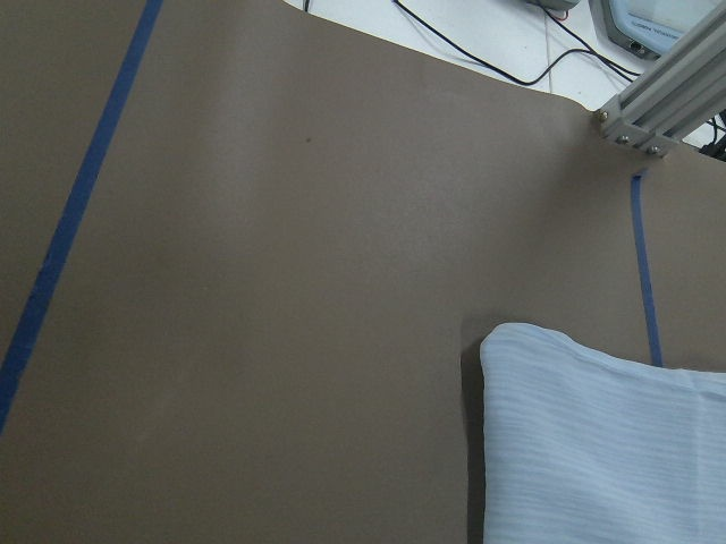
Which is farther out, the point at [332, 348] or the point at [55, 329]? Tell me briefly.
the point at [332, 348]
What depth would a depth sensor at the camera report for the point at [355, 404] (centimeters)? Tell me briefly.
It's roughly 29.9 centimetres from the lens.
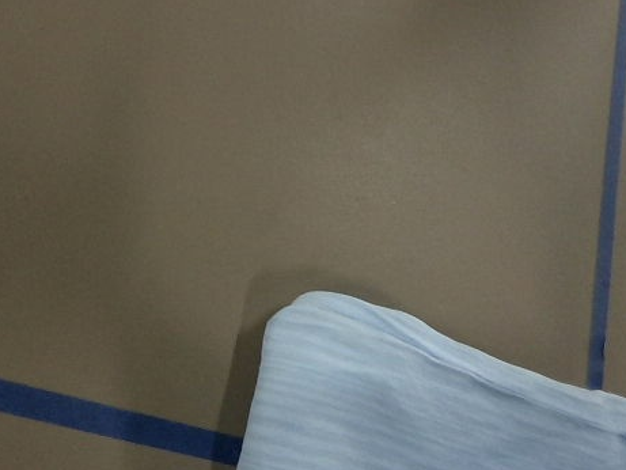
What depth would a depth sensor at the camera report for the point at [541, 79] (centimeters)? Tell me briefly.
It's roughly 32.3 centimetres from the lens.
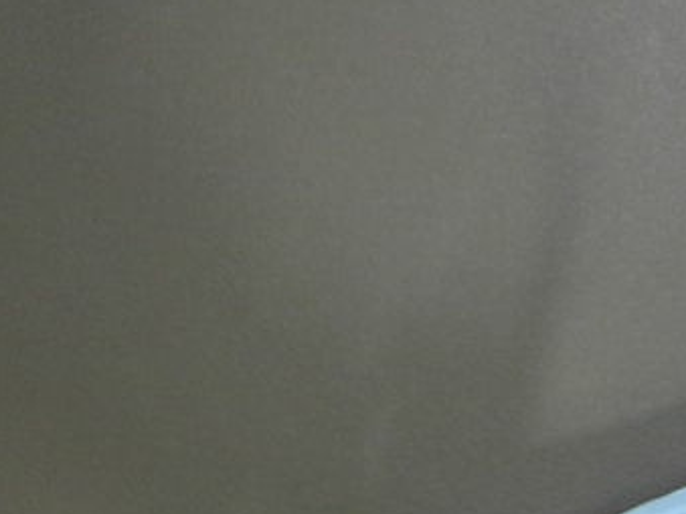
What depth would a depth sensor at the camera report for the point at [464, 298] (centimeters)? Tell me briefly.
It's roughly 17.4 centimetres from the lens.
